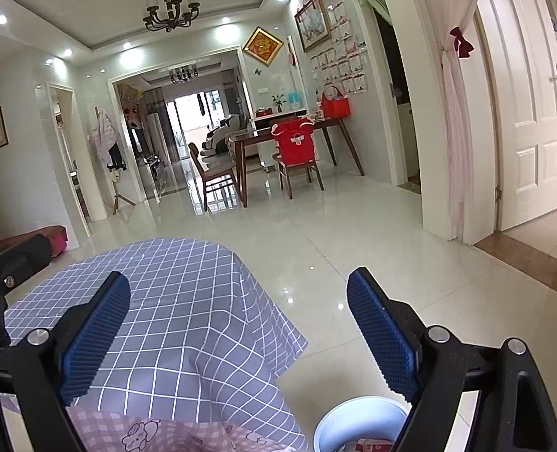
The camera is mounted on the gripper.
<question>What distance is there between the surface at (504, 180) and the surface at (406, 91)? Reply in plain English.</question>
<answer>Straight-line distance, the surface at (504, 180) to the surface at (406, 91): 1.51 m.</answer>
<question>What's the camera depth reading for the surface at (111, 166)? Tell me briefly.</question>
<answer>The scene depth at the surface at (111, 166) is 4.19 m.</answer>
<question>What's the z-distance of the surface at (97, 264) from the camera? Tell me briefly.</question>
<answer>The scene depth at the surface at (97, 264) is 0.71 m.</answer>
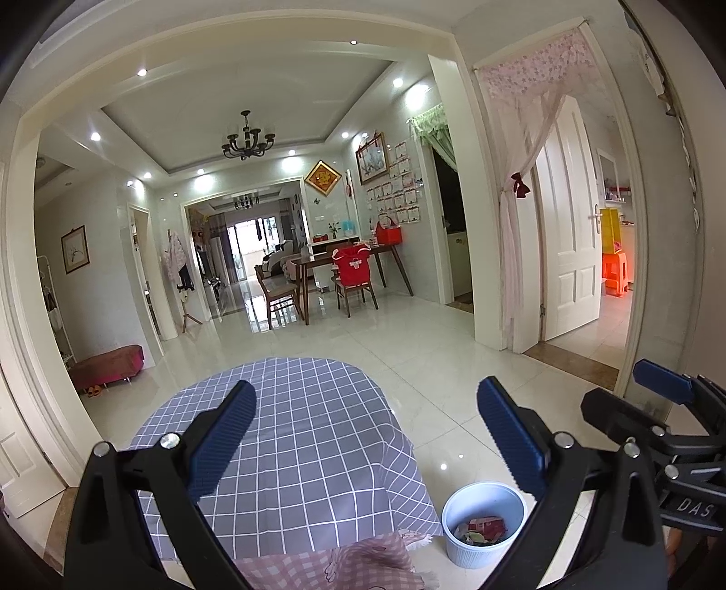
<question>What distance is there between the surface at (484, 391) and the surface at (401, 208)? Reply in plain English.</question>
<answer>Straight-line distance, the surface at (484, 391) to the surface at (401, 208): 3.49 m.</answer>
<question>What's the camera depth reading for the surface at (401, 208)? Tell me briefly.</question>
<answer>The scene depth at the surface at (401, 208) is 3.35 m.</answer>
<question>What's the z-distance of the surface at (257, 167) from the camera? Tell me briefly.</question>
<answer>The scene depth at the surface at (257, 167) is 4.19 m.</answer>
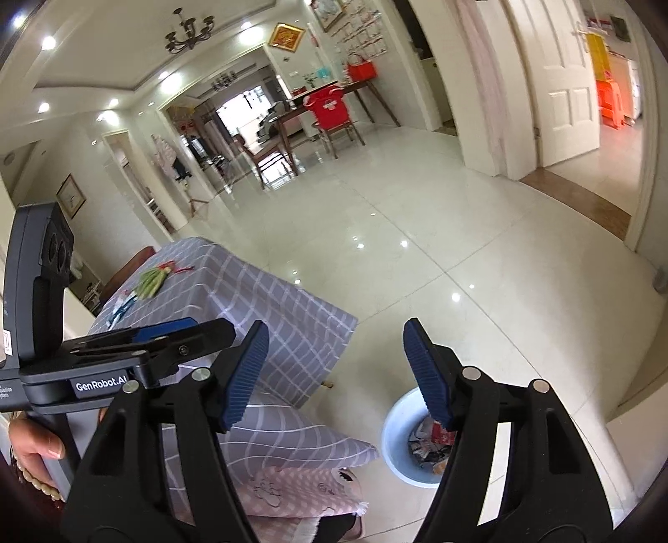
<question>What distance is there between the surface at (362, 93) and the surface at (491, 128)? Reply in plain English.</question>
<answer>Straight-line distance, the surface at (362, 93) to the surface at (491, 128): 2.58 m.</answer>
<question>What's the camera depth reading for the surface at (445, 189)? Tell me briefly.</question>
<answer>The scene depth at the surface at (445, 189) is 1.48 m.</answer>
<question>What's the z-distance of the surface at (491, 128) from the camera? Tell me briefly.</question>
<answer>The scene depth at the surface at (491, 128) is 1.12 m.</answer>
